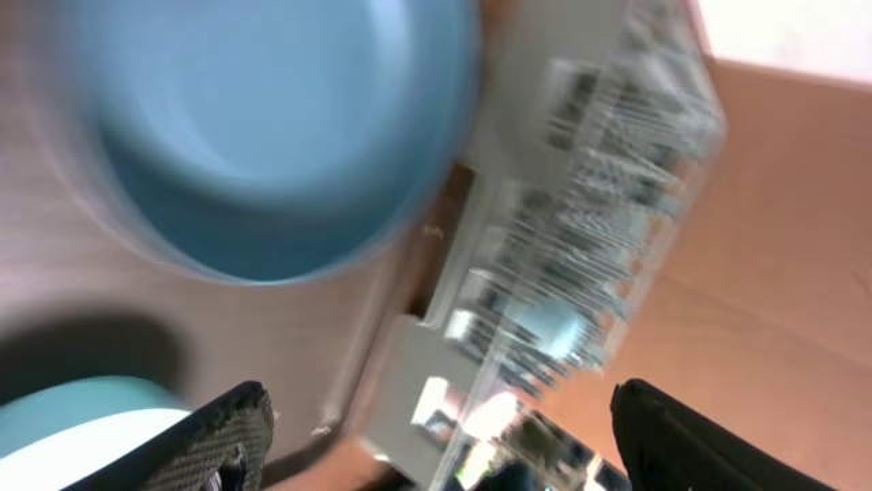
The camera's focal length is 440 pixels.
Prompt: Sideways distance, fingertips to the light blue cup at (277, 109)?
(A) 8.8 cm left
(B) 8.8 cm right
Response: (A)

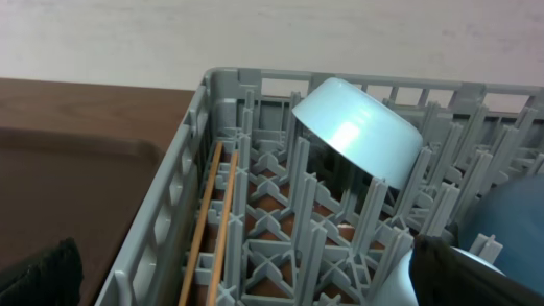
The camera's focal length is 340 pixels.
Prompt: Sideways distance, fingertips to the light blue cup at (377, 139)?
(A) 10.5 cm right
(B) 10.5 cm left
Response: (A)

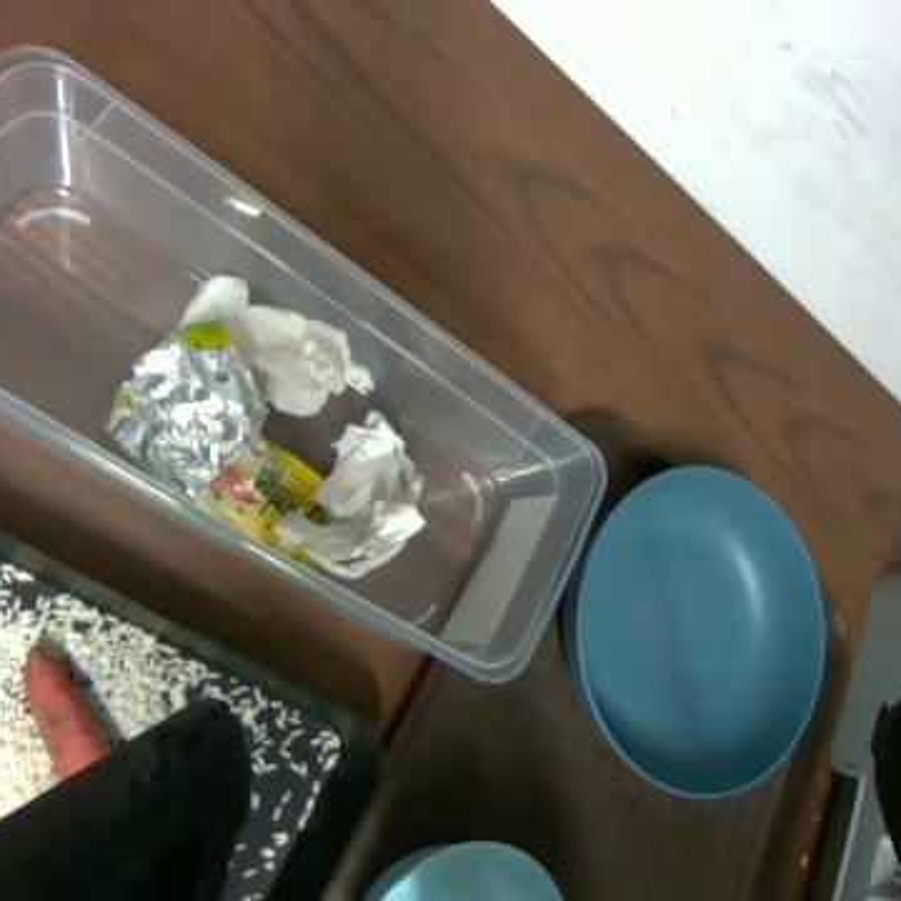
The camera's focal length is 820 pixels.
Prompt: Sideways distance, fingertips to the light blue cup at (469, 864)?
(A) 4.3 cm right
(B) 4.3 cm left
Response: (B)

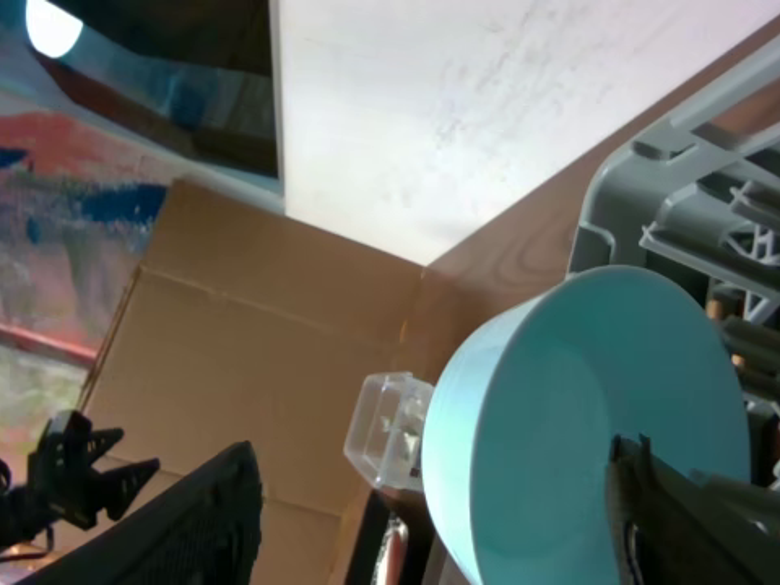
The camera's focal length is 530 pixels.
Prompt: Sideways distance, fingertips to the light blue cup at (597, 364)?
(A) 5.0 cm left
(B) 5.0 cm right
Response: (B)

